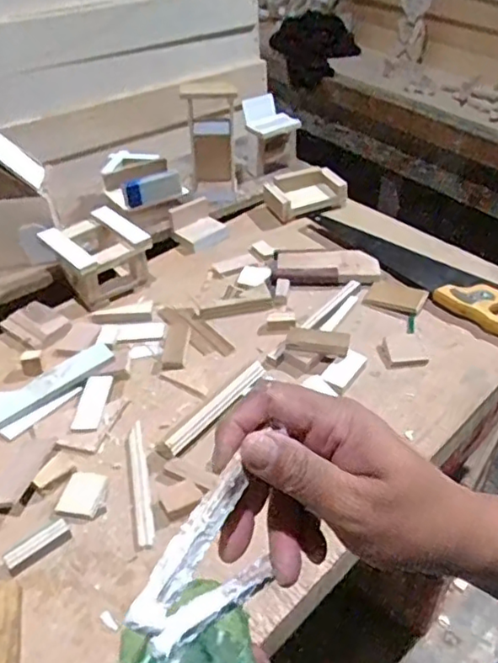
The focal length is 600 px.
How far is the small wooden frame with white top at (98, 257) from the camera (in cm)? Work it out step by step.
Endpoints: (68, 282), (150, 235)
Actual span ~ 13.4 cm
Apparent span = sqrt((150 - 68)**2 + (282 - 235)**2) = 95 px
Distance = focal length * actual span / apparent span = 600 * 13.4 / 95 = 84.6 cm
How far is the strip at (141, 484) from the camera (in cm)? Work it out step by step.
Endpoints: (134, 423), (147, 548)
Actual span ~ 13.0 cm
Apparent span = sqrt((147 - 134)**2 + (548 - 423)**2) = 126 px
Distance = focal length * actual span / apparent span = 600 * 13.0 / 126 = 61.9 cm
